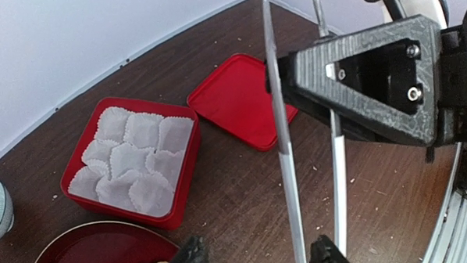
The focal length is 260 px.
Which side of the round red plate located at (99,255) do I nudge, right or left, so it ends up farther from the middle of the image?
right
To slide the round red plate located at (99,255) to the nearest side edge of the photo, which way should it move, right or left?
left
